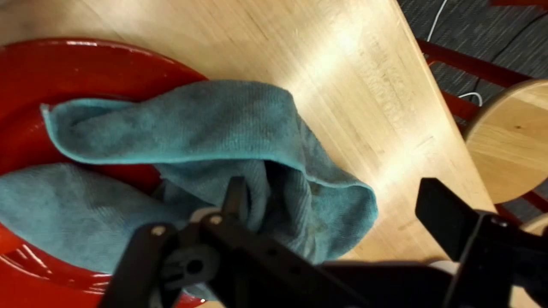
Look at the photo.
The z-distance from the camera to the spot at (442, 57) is 99.6 centimeters.
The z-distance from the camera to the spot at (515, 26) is 141.2 centimeters.
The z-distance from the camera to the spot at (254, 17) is 22.1 centimeters.
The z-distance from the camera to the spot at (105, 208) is 22.1 centimeters.
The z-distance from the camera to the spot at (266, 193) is 19.3 centimeters.
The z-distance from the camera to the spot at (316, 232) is 29.0 centimeters.
